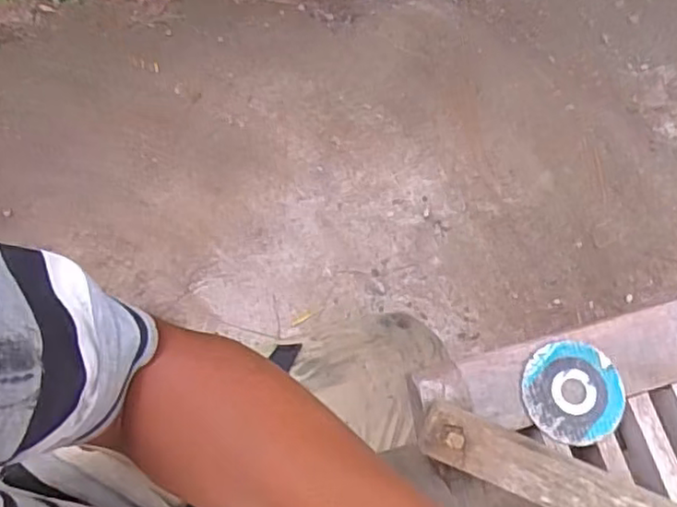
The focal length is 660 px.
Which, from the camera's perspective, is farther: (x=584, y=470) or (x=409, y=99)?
(x=409, y=99)

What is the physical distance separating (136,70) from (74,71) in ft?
0.381

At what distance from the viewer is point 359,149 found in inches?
41.51

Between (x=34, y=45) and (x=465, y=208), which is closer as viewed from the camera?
(x=465, y=208)

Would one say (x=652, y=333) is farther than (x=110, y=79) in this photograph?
No

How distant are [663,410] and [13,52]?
120.1cm

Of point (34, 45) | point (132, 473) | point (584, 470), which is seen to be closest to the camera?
point (584, 470)

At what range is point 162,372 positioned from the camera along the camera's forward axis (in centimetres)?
33.2

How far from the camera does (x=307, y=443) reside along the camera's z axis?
278 millimetres

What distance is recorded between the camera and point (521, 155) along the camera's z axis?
105.3 cm

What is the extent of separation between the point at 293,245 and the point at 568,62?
1.935 ft

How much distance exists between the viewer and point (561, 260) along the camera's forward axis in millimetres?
949

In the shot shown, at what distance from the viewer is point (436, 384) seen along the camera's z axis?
1.292 ft

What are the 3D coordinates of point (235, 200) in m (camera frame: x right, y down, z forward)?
(-0.159, -0.082, 1.014)

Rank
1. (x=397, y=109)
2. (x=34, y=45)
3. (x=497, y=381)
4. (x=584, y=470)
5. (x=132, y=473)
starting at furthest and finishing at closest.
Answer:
(x=34, y=45) > (x=397, y=109) > (x=132, y=473) > (x=497, y=381) > (x=584, y=470)

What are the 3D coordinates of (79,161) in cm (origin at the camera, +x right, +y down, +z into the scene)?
(-42.1, -14.9, 106.7)

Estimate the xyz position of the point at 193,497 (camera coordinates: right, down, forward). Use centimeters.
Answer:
(-7.3, 12.2, 32.9)

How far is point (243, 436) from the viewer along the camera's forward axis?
0.292 metres

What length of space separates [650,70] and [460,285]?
0.555 m

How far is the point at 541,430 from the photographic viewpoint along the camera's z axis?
39.4 centimetres

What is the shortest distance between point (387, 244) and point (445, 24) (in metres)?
0.481

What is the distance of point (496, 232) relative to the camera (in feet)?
3.232

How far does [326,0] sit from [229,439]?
1088mm
